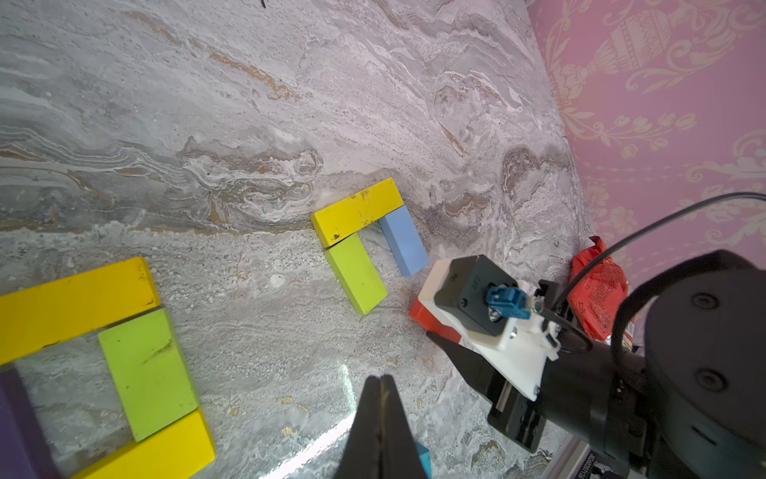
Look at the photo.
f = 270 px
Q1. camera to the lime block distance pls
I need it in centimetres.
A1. About 15 cm

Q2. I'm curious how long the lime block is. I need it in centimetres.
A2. About 6 cm

